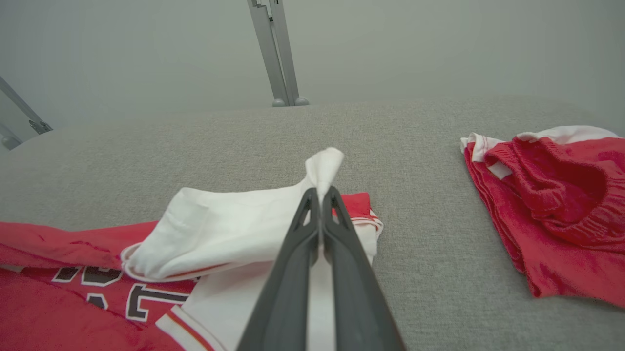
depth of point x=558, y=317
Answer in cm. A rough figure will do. Approximately 15 cm.
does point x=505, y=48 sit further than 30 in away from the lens No.
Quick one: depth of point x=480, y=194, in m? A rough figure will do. Approximately 0.22 m.
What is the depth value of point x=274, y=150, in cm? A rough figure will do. Approximately 30 cm.
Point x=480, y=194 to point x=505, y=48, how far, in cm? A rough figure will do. Approximately 52 cm.
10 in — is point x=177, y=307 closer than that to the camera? Yes.
